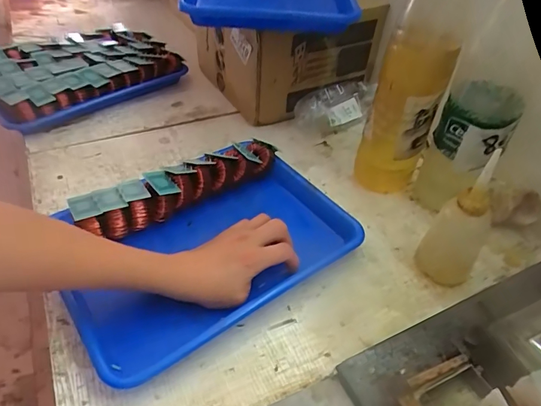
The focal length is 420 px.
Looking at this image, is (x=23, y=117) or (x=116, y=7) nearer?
(x=23, y=117)

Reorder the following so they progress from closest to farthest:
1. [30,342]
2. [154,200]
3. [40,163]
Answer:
[154,200], [40,163], [30,342]

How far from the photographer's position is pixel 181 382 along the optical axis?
1.301 ft

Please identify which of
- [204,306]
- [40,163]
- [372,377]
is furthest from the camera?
[40,163]

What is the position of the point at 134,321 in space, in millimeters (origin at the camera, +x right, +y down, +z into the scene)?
(-142, 124, 438)

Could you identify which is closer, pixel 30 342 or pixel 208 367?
pixel 208 367

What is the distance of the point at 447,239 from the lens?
18.95 inches

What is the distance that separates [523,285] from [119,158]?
1.808 feet

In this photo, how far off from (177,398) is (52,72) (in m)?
0.597

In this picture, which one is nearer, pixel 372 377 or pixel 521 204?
pixel 372 377

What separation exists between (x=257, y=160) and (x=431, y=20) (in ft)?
0.892

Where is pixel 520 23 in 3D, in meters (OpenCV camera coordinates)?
(0.270, -0.194, 0.452)

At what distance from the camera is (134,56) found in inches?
30.80

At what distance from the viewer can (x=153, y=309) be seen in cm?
44.6

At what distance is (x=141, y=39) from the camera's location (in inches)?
33.06

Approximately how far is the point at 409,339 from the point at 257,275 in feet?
0.547

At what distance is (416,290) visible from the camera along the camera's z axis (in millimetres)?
491

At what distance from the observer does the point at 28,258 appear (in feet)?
1.105

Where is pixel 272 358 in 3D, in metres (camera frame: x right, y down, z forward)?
(0.002, 0.156, 0.418)

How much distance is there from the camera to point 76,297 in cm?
43.8

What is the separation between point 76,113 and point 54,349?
41.8cm

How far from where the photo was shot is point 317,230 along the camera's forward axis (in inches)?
21.03

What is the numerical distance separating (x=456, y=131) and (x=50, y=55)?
0.697 meters
